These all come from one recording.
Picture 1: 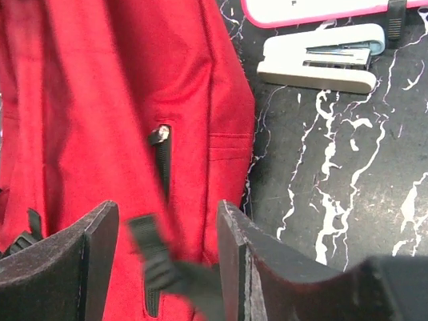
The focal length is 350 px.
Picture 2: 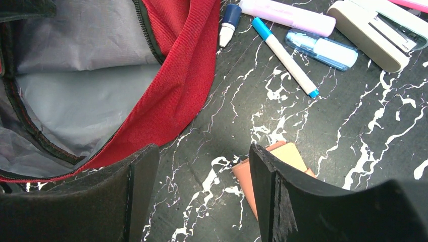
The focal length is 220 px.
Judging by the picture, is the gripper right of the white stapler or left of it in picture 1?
left
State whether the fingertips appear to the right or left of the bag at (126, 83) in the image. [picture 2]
right
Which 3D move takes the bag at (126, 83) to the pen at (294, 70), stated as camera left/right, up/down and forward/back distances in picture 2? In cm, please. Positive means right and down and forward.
20.9, -1.3, -1.0
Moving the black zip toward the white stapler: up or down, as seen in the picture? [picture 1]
up
